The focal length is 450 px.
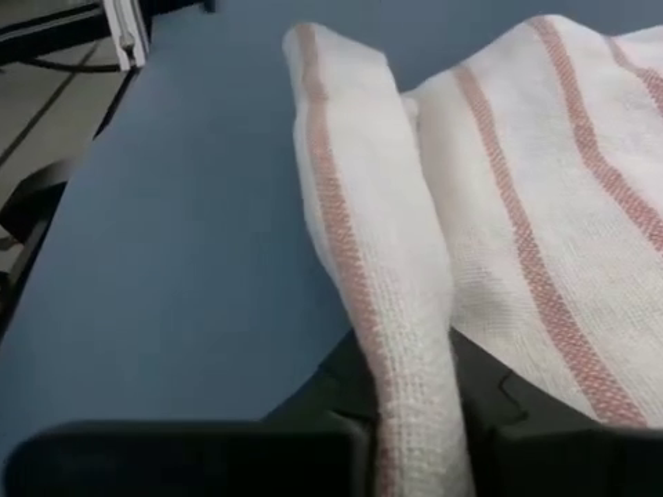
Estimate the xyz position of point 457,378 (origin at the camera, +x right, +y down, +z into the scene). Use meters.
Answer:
(0.021, 0.022, 0.073)

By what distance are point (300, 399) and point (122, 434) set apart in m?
0.031

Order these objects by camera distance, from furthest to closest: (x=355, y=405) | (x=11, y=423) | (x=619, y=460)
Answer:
(x=11, y=423) > (x=355, y=405) > (x=619, y=460)

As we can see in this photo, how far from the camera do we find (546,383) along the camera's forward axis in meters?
0.081

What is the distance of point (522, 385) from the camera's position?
6.6 centimetres

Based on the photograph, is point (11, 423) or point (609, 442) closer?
point (609, 442)

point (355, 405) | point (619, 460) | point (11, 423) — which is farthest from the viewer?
point (11, 423)

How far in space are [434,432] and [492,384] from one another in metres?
0.012

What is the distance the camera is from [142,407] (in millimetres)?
98

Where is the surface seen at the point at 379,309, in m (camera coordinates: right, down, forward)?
(0.009, 0.011, 0.081)

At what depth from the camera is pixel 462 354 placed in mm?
80

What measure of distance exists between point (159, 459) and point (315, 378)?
0.036 metres

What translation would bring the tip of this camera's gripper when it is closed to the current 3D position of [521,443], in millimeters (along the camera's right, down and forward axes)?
(4, 4, -58)

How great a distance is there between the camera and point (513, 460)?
0.171 ft

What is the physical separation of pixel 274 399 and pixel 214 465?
0.058m

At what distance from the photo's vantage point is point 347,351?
81 mm

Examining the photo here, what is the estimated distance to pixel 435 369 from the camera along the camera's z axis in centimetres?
7.4

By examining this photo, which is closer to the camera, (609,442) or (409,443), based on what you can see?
(609,442)

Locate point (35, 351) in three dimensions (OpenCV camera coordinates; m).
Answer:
(-0.073, 0.026, 0.116)

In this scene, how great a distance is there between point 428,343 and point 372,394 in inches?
0.66

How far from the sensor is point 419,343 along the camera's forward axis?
77mm

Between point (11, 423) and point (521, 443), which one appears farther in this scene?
point (11, 423)

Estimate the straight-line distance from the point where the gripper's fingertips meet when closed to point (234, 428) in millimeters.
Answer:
77

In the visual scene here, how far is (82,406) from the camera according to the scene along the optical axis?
0.336 ft
